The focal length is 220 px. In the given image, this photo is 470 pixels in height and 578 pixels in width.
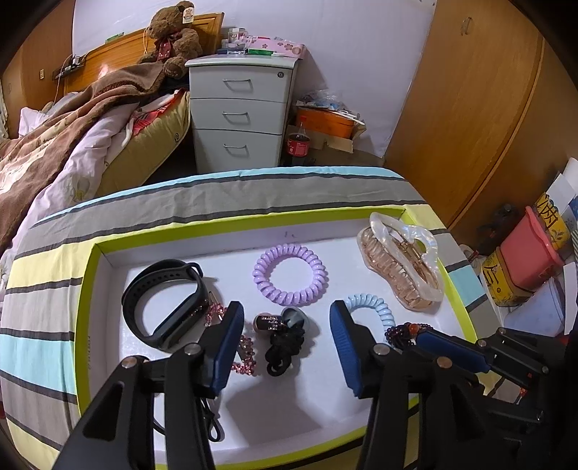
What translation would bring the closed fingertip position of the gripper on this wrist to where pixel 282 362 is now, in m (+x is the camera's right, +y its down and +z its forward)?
(-0.002, 0.032, -0.012)

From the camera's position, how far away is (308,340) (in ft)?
0.462

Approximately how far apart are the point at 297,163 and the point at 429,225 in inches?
33.63

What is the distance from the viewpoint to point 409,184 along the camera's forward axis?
29.0 cm

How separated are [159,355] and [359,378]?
4.84 inches

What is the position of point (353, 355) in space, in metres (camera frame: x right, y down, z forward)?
(0.027, 0.042, 0.077)

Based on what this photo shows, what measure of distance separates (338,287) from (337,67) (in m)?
1.231

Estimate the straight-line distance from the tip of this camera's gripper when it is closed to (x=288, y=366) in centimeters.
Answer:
3.7

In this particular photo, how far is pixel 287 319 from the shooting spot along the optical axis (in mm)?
132

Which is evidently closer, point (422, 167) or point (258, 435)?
point (258, 435)

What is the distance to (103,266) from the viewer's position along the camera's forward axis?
131mm

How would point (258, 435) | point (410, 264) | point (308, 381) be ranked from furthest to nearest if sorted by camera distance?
point (410, 264), point (308, 381), point (258, 435)

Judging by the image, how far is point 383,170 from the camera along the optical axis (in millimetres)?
299

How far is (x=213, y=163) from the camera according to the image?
0.922 metres

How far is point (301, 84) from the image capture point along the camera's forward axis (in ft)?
3.126

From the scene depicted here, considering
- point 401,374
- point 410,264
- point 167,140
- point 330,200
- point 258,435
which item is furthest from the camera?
point 167,140

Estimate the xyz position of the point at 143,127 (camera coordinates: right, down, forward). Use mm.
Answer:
(-477, -407, 548)

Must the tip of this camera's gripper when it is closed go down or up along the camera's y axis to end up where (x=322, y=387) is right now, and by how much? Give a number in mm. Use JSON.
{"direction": "down", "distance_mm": 54}

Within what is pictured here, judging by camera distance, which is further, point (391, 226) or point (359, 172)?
point (359, 172)

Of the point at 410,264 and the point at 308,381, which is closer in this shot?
the point at 308,381

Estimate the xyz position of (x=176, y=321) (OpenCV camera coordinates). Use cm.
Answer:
(-6.6, 4.4, 11.7)

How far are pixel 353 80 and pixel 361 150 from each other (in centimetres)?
45.6

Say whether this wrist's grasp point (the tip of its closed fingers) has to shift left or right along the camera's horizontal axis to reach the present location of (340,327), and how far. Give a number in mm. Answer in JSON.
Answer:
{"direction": "right", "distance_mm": 26}

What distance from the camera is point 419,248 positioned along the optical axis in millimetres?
165

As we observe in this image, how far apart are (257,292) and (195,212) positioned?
0.100 meters

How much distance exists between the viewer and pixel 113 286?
0.446ft

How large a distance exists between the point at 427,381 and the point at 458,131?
83.2 cm
